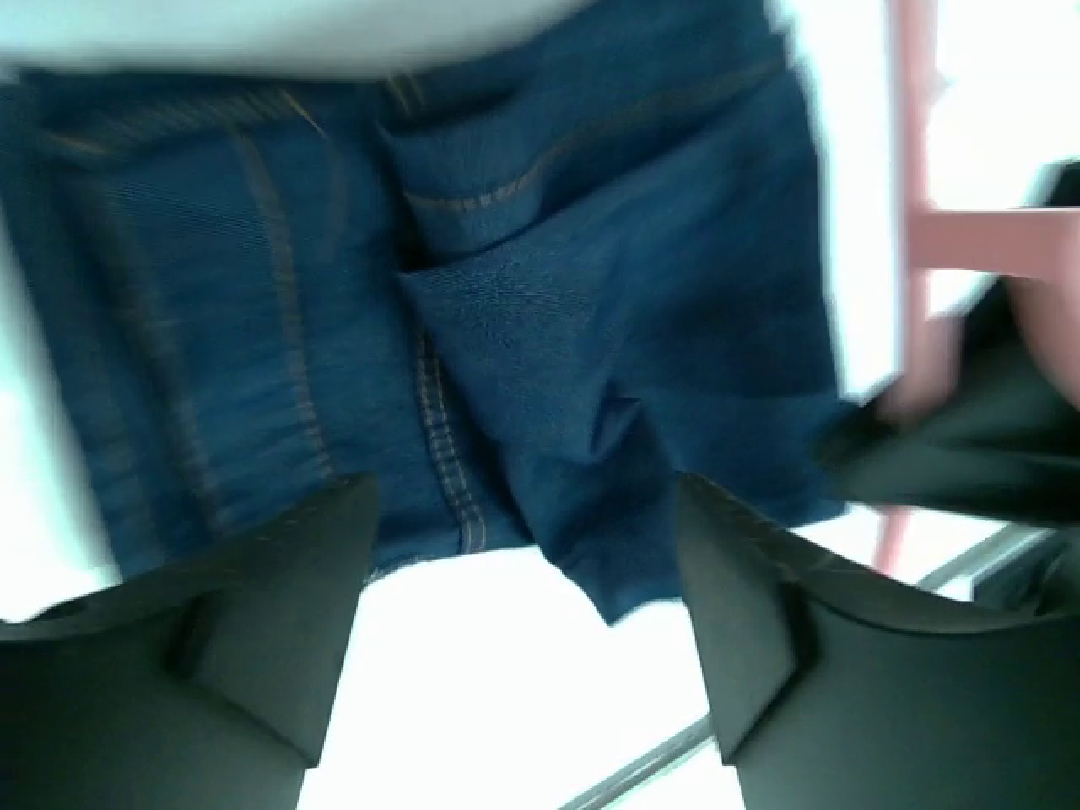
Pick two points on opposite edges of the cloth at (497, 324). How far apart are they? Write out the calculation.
Real size ~ 27.1 cm
Edge pixels: (60, 377), (822, 285)
Size in the image = sqrt((822 - 60)**2 + (377 - 285)**2) = 768 px
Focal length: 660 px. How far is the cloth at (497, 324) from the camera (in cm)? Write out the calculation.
Distance = focal length * real size / size in the image = 660 * 27.1 / 768 = 23.3 cm
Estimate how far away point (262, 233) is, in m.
0.208
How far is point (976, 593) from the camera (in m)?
0.487
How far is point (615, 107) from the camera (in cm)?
23.2
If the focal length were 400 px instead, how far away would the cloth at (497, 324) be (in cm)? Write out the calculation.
Distance = focal length * real size / size in the image = 400 * 27.1 / 768 = 14.1 cm
